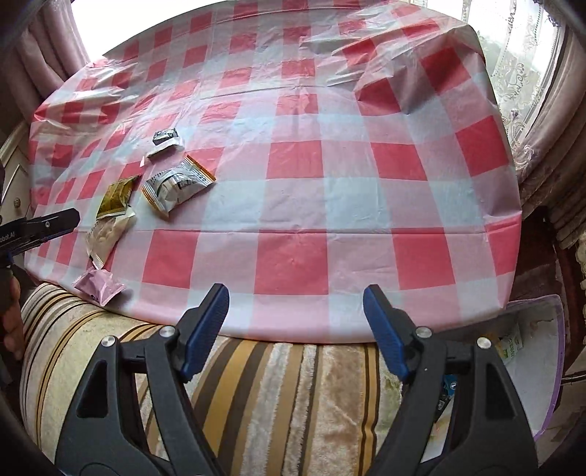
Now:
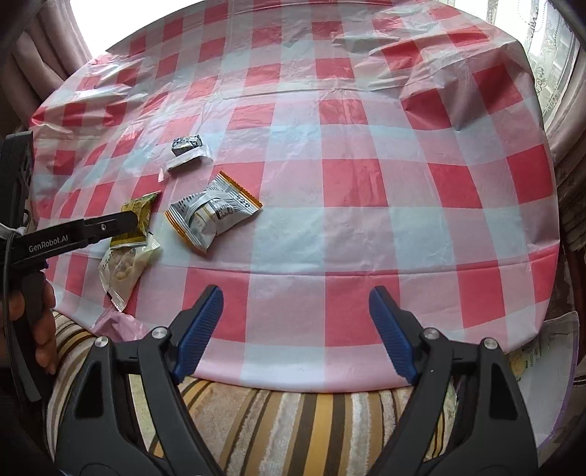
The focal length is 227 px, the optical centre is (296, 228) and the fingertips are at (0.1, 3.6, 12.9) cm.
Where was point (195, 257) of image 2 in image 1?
[160, 221]
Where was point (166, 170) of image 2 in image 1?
[146, 157]
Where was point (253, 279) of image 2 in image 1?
[201, 236]
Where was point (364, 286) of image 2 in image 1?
[292, 242]
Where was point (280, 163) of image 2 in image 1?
[236, 147]
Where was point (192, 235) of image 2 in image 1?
[159, 202]
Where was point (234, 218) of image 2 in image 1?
[192, 189]
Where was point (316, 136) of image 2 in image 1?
[269, 125]
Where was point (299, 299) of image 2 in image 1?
[236, 252]
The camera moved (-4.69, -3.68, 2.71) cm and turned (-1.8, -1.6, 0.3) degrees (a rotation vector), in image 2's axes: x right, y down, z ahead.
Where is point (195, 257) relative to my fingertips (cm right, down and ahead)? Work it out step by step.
In image 1: (160, 221)
Lens distortion: too large to triangulate
Depth ≈ 17.6 cm
Right of the camera ≈ -8.5 cm
Down from the camera ≈ 2.5 cm
Offset = (right, down, depth) - fingertips = (-8.5, 2.5, 17.6) - (0.1, 3.6, 12.9) = (-8.6, -1.1, 4.7) cm
If I closed now, would that point be between the fingertips? no
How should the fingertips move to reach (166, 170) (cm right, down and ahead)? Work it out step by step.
In image 1: (146, 157)
Lens distortion: too large to triangulate
Depth ≈ 21.4 cm
Right of the camera ≈ -14.4 cm
Down from the camera ≈ -6.3 cm
Offset = (right, down, depth) - fingertips = (-14.4, -6.3, 21.4) - (0.1, 3.6, 12.9) = (-14.5, -9.9, 8.5) cm
If I closed now, would that point be between the fingertips? no
